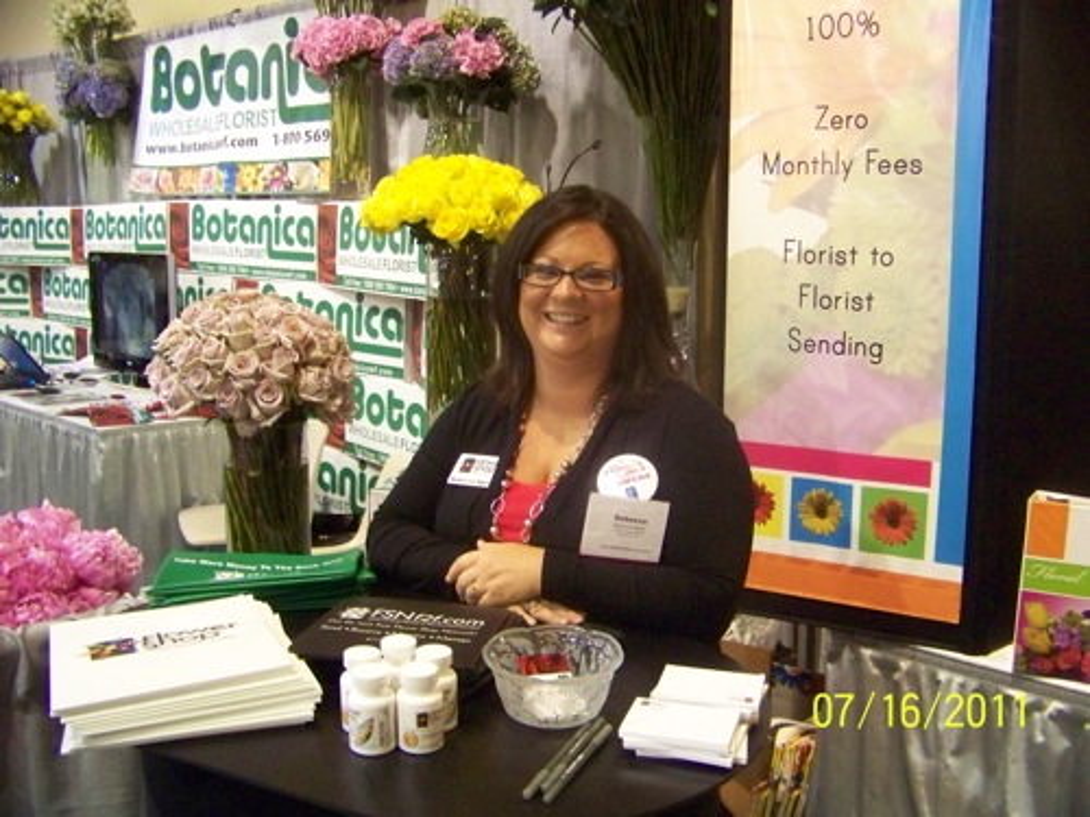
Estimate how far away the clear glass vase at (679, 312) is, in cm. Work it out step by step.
Edge pixels: (683, 240), (683, 375)
True size parallel to the image plane ~ 32.2 cm
Size in the image = 375 - 240 = 135 px
Focal length ~ 1070 px
Distance from the camera = focal length * true size / size in the image = 1070 * 32.2 / 135 = 255.2 cm
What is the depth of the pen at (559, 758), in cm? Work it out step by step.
Edge pixels: (603, 716), (524, 800)
True size parallel to the image plane ~ 11.6 cm
Size in the image = sqrt((603 - 524)**2 + (800 - 716)**2) = 115 px
Distance from the camera = focal length * true size / size in the image = 1070 * 11.6 / 115 = 107.9 cm
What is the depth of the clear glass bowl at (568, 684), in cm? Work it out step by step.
Edge pixels: (482, 659), (624, 659)
True size parallel to the image plane ~ 15.9 cm
Size in the image = 624 - 482 = 142 px
Distance from the camera = focal length * true size / size in the image = 1070 * 15.9 / 142 = 119.8 cm
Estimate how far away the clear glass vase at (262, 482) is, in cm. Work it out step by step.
Edge pixels: (287, 412), (292, 554)
True size parallel to the image plane ~ 24.7 cm
Size in the image = sqrt((292 - 287)**2 + (554 - 412)**2) = 142 px
Distance from the camera = focal length * true size / size in the image = 1070 * 24.7 / 142 = 186.1 cm
